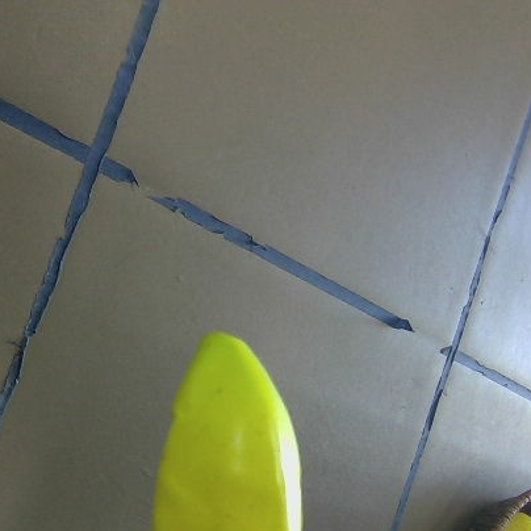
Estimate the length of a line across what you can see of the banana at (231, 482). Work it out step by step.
Physical span ≈ 3.1 cm
Opposite edges: (158, 482), (299, 482)
Span in the image = 299 − 158 = 141 px
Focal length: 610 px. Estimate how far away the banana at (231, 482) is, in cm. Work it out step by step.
Depth = focal length × physical span / span in the image = 610 × 3.1 / 141 = 13.4 cm
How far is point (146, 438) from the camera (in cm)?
38.9
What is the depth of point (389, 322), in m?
0.510
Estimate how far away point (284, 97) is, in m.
0.411
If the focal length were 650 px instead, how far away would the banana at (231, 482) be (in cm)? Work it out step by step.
Depth = focal length × physical span / span in the image = 650 × 3.1 / 141 = 14.3 cm
